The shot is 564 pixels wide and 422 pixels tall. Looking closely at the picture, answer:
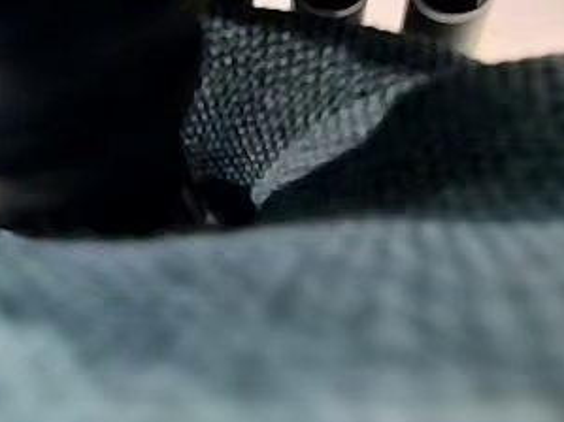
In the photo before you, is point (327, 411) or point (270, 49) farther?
point (270, 49)

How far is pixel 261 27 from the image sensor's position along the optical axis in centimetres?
8.3

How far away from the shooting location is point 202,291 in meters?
0.052

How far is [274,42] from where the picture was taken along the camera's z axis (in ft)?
0.270

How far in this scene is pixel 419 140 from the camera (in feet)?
0.233

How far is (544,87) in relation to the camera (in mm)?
71

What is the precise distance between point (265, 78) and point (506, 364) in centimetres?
4.9

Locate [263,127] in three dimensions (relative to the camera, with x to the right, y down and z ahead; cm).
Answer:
(-0.3, -1.1, 8.0)

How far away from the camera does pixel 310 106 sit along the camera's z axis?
0.262 feet

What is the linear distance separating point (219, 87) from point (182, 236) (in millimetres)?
22

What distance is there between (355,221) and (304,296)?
0.043ft

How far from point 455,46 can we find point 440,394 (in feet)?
0.298

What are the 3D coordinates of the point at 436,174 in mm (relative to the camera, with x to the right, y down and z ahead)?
(17, -4, 68)

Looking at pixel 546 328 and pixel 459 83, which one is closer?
pixel 546 328

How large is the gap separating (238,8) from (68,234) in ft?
0.132

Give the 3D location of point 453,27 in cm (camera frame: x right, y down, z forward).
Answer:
(3.1, -3.3, 11.7)

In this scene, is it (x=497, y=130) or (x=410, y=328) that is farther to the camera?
(x=497, y=130)

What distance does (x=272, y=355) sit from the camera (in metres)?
0.046

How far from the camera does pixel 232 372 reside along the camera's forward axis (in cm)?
4.5

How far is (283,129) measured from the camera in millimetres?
79

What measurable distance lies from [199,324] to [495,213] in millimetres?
31
